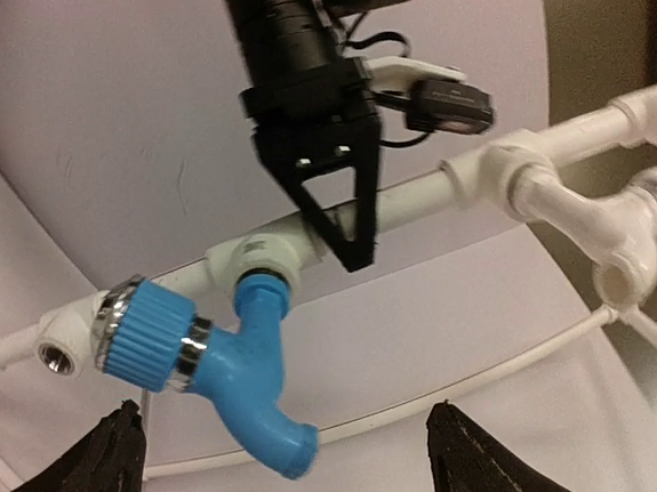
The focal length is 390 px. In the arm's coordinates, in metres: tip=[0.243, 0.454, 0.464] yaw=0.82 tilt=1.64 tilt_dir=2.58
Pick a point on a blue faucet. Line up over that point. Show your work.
Blue faucet: at (155, 343)
Going straight down, the gripper lands: left of the image
Gap right in the image ≈ -0.024 m (as if seen from straight overhead; perspective puts the point's pixel right of the landing spot)
Gap up in the image ≈ 0.028 m
Image right, in the arm's axes = (cos(yaw), sin(yaw)) = (cos(0.82), sin(0.82)) = (0.682, 0.731)
Image up, in the arm's axes = (-sin(yaw), cos(yaw)) = (-0.731, 0.682)
Move = gap right × image right + gap up × image up = -0.024 × (0.682, 0.731) + 0.028 × (-0.731, 0.682) = (-0.037, 0.002) m
Target = tip + move = (0.243, 0.454) + (-0.037, 0.002) = (0.206, 0.456) m
Distance to move = √((-0.037)² + 0.002²) = 0.037 m
Lined up already (within 0.02 m)? 0.037 ≥ 0.02, so no
